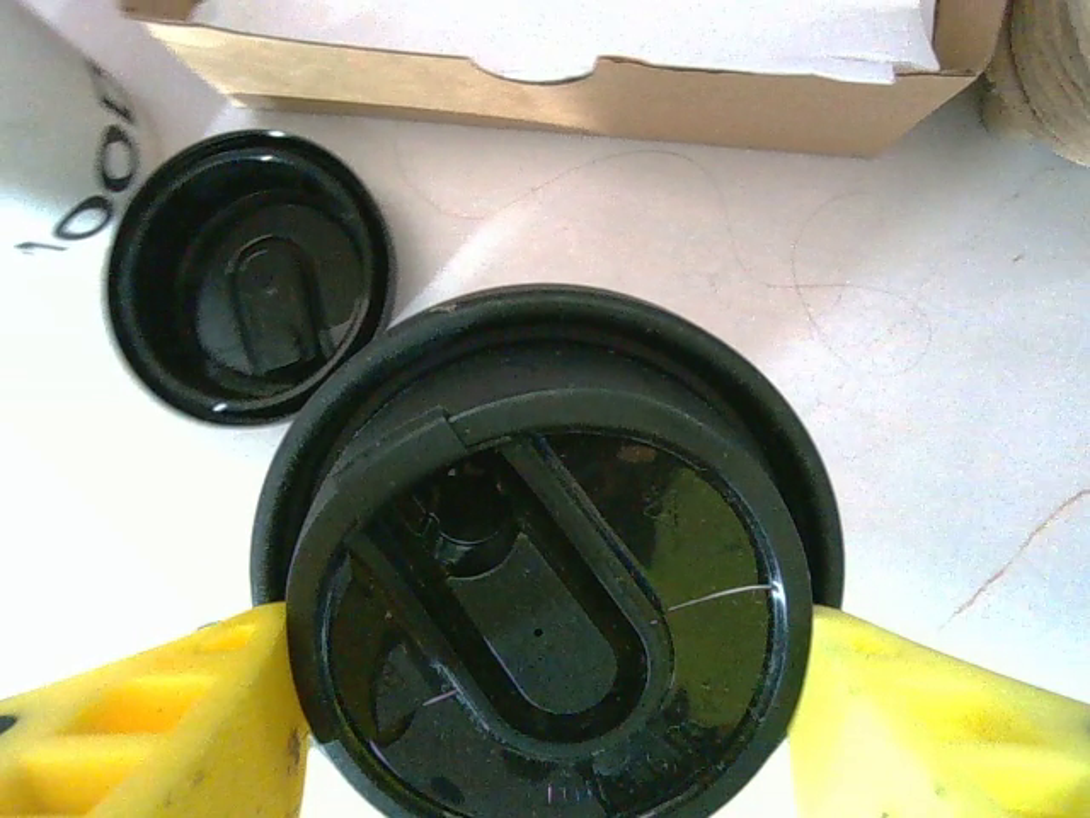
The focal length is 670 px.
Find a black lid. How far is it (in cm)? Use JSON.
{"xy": [251, 280], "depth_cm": 21.5}
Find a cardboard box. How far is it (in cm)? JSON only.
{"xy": [634, 101], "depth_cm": 17.9}
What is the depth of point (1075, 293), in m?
0.206
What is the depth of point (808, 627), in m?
0.085
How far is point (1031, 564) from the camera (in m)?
0.211
